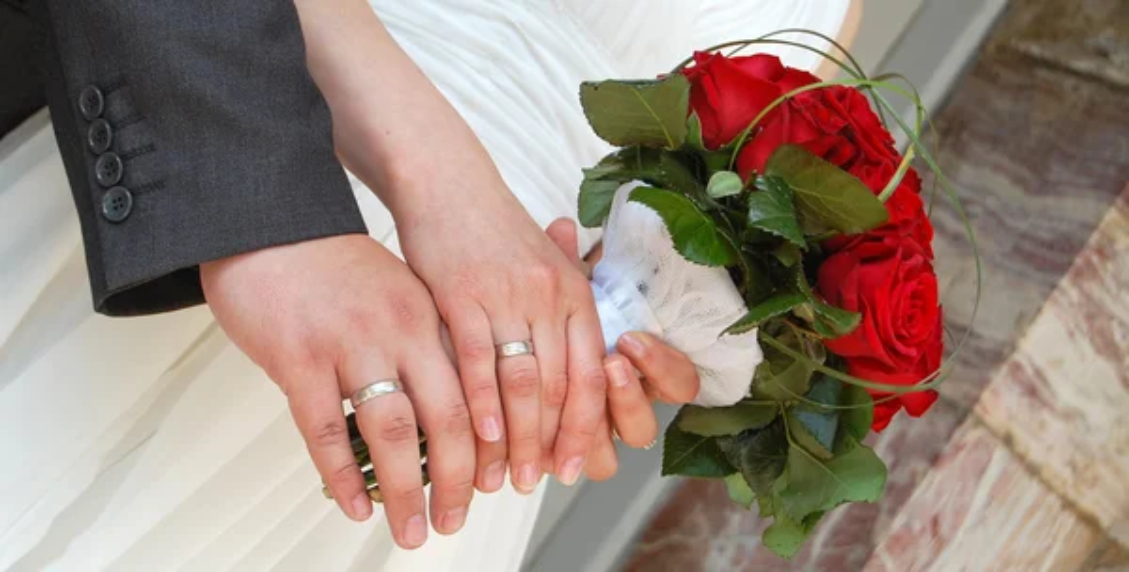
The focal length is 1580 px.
At what distance from the camera does the white ribbon wrap appear?
=> Approx. 77.2 centimeters.
Do you know how wide the bridal bouquet @ (766, 273) is?
=> Approx. 22.6 centimeters.
Tell me the distance from the viewpoint to the bridal bouquet @ (766, 273).
=> Approx. 74.0 centimeters.
